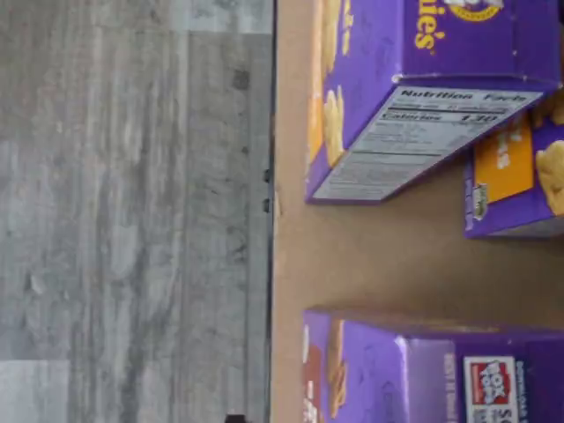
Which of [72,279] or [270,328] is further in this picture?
[72,279]

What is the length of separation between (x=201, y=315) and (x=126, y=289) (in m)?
0.06

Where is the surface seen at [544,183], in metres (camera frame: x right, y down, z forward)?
(0.120, -0.018, 0.253)

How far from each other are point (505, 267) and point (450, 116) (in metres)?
0.20

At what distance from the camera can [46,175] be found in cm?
39.1

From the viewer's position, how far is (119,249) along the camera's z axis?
0.39m

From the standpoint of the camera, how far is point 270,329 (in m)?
0.33

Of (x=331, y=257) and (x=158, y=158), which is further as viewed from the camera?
(x=158, y=158)

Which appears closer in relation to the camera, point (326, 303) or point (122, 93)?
point (326, 303)

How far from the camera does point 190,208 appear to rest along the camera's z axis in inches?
15.69

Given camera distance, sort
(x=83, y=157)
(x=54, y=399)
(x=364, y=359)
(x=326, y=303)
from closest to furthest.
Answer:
(x=364, y=359), (x=326, y=303), (x=54, y=399), (x=83, y=157)

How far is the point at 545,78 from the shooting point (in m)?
0.14

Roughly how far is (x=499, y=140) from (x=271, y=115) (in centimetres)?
14.4

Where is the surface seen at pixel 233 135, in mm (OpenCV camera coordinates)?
(-44, -66, 409)

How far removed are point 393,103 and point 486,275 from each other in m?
0.21

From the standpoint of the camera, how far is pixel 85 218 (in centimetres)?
39.0

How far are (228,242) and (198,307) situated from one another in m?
0.05

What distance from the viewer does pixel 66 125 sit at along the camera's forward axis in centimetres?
39.8

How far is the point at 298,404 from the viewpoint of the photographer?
1.050 feet

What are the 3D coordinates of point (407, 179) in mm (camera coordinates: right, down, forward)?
(58, -21, 262)

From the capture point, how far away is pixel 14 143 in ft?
1.29

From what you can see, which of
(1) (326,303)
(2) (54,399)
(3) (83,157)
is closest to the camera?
(1) (326,303)

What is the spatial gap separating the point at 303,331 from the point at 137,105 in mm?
214
